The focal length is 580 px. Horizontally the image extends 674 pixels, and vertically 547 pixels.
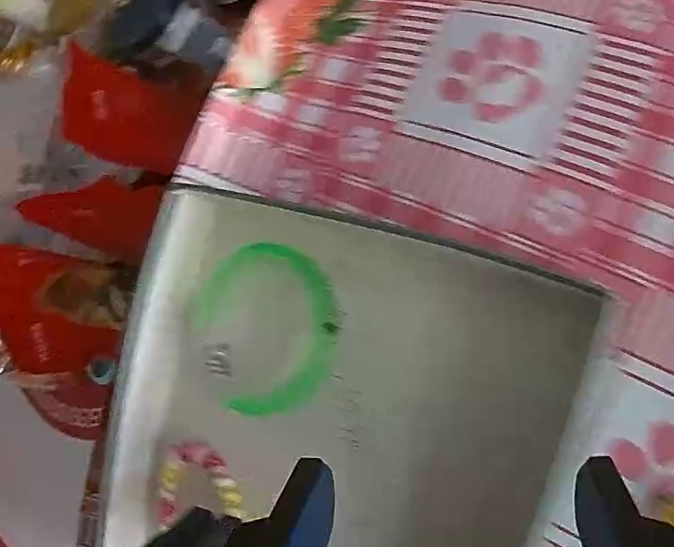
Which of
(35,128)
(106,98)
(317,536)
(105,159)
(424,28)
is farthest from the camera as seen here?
(35,128)

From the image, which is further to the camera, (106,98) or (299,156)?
(106,98)

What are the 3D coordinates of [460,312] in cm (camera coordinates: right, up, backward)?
(4.7, -1.5, -21.5)

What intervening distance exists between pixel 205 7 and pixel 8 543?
1.841 meters

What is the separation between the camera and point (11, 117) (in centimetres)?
65.7

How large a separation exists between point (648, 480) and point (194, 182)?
25.4 centimetres

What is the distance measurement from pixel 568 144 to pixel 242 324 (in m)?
0.164

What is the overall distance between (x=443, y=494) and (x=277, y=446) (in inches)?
3.23

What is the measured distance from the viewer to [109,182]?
0.409 m

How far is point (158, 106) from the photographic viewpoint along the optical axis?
1.734ft

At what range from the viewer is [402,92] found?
0.259m

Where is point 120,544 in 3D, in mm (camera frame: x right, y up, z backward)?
(-131, -149, -289)

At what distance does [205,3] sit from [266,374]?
18.65 inches

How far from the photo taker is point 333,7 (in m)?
0.294

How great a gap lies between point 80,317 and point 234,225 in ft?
1.077

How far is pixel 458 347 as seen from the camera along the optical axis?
213 mm

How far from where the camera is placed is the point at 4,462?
1.630 meters

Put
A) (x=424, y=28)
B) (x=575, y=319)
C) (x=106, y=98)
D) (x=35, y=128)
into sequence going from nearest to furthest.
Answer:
(x=575, y=319) < (x=424, y=28) < (x=106, y=98) < (x=35, y=128)

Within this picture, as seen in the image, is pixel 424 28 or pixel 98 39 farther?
pixel 98 39

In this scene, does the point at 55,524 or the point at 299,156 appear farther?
the point at 55,524

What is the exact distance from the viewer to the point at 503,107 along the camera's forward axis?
0.745 feet

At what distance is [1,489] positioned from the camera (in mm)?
1637

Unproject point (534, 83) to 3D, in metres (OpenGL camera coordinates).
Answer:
(0.079, 0.081, -0.221)
